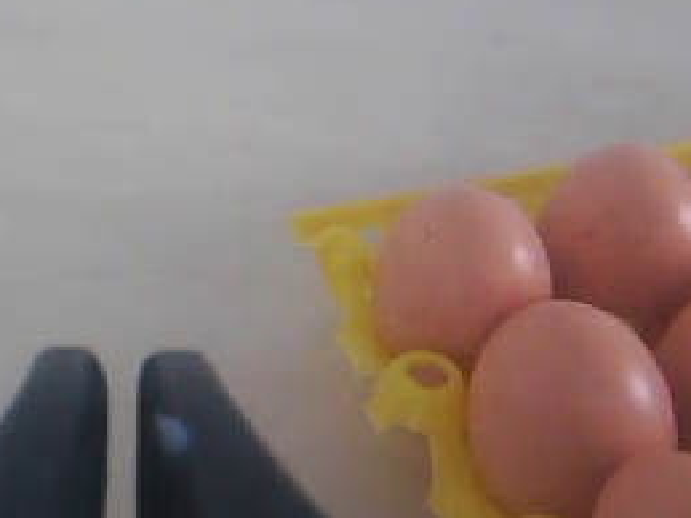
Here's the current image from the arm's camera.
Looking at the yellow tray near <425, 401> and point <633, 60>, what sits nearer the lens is the yellow tray near <425, 401>.
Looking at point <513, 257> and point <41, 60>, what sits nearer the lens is point <513, 257>.
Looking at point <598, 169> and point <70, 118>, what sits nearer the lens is point <598, 169>.
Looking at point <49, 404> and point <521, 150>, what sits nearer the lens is point <49, 404>.
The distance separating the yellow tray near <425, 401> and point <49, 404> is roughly 216 millimeters.
